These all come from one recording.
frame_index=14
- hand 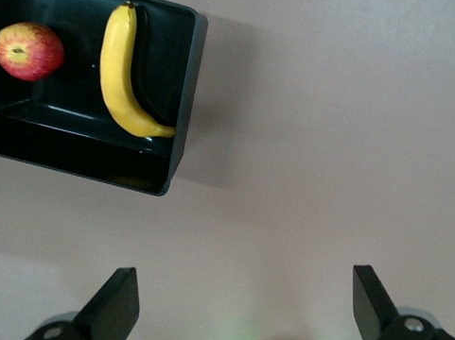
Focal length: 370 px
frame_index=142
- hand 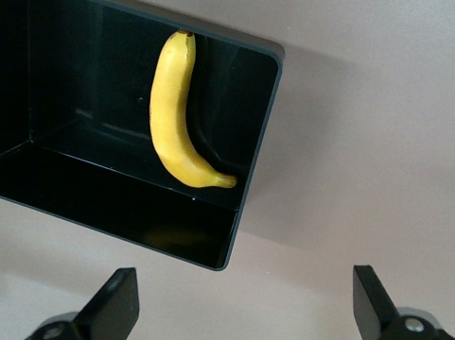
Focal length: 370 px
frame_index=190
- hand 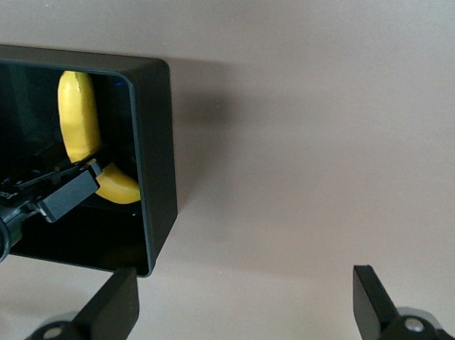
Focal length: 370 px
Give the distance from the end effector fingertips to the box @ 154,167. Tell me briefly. 10.3 inches, roughly.
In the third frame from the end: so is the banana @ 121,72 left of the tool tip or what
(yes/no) Yes
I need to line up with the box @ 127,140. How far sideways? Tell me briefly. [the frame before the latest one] Around 6.6 inches left.
